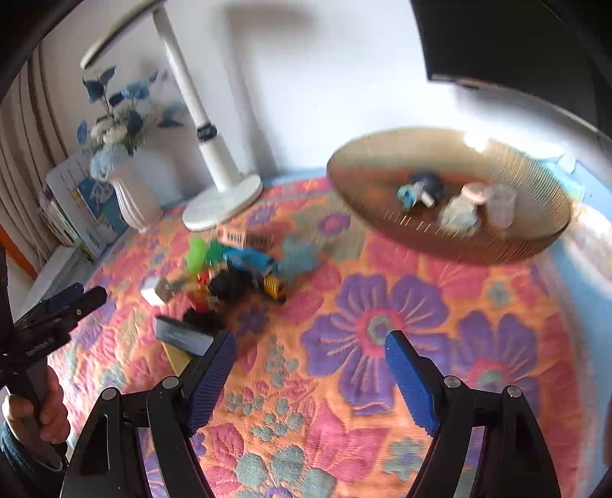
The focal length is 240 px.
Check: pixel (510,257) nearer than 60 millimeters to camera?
No.
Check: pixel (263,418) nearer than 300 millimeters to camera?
Yes.
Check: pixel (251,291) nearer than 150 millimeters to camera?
No.
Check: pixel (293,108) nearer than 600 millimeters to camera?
Yes.
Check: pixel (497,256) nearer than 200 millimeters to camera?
Yes.
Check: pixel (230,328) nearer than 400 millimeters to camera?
Yes.
